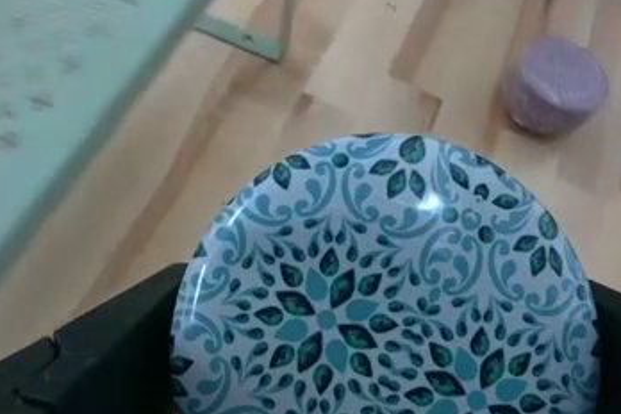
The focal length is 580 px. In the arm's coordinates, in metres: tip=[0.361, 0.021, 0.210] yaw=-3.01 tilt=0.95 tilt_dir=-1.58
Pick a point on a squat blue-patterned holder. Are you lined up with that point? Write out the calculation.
Squat blue-patterned holder: at (391, 316)
Going straight down, the gripper lands at: (369, 289)
Error right in the image ≈ -0.005 m, ignoring height (the point only appears right of the landing spot because of the viewpoint)
Error up in the image ≈ -0.015 m
Image right, in the arm's axes = (cos(yaw), sin(yaw)) = (cos(-3.01), sin(-3.01)) = (-0.991, -0.131)
Image up, in the arm's axes = (-sin(yaw), cos(yaw)) = (0.131, -0.991)
Move = error right × image right + error up × image up = -0.005 × (-0.991, -0.131) + (-0.015) × (0.131, -0.991) = (0.003, 0.016) m
Target = tip + move = (0.361, 0.021) + (0.003, 0.016) = (0.364, 0.037) m
Distance to move = √(0.003² + 0.016²) = 0.016 m
Lined up (within 0.02 m)? 0.016 < 0.02, so yes
